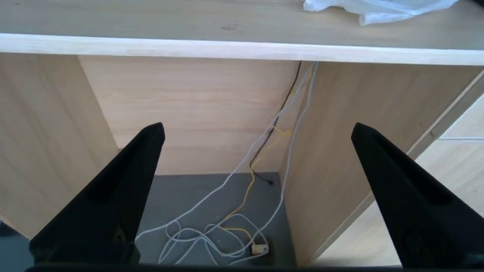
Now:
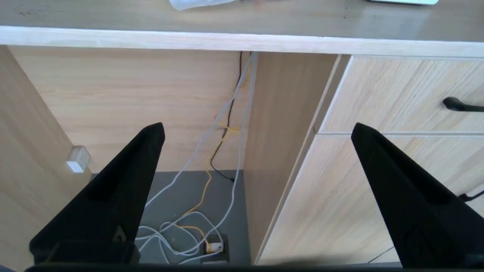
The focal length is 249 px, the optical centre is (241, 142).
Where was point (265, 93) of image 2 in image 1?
[333, 98]
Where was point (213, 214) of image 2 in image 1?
[255, 216]
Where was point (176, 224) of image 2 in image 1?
[220, 225]
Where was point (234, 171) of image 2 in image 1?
[271, 174]
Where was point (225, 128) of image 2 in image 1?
[273, 130]
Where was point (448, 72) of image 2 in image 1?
out of view
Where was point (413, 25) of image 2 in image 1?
out of view
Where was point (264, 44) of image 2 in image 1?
[435, 57]
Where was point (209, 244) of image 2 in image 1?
[255, 246]
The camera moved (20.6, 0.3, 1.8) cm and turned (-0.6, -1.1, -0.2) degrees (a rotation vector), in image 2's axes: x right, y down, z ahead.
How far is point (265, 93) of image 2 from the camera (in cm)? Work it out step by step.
In image 1: (333, 98)
Lens distortion: small
With the camera's turn undone = (333, 98) rotated by (0.6, 1.1, 0.2) degrees = (339, 95)
Shift in x = 339 - 265 = 74 px
Pixels from centre = 339 - 241 = 98 px
Depth = (focal length * move right - pixels from centre * move ahead) / shift = (249 * 20.6 - 98 * 1.8) / 74 = (5129.4 - 176.4) / 74 = 4953 / 74 = 66.9 cm
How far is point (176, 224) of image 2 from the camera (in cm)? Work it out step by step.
In image 1: (220, 225)
Lens distortion: small
With the camera's turn undone = (220, 225) rotated by (0.6, 1.1, 0.2) degrees = (225, 222)
Shift in x = 225 - 176 = 49 px
Pixels from centre = 225 - 241 = -16 px
Depth = (focal length * move right - pixels from centre * move ahead) / shift = (249 * 20.6 - (-16) * 1.8) / 49 = (5129.4 - (-28.8)) / 49 = 5158.2 / 49 = 105.3 cm
